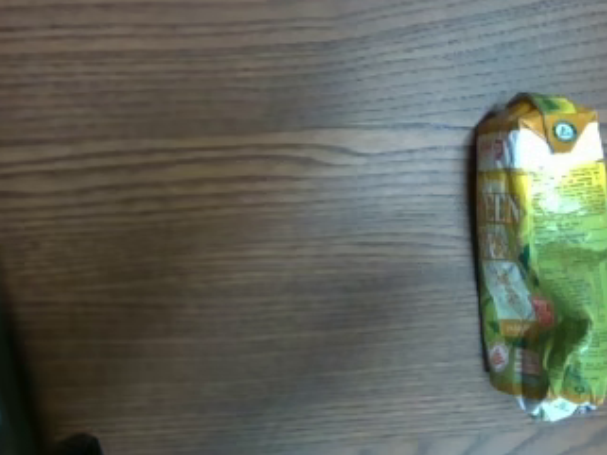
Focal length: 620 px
distance from camera to pixel (157, 38):
29.8 cm.
pixel (424, 63) / pixel (157, 38) distance:
12.2 cm.
Euclidean pixel (34, 208)–pixel (267, 355):
12.6 cm.
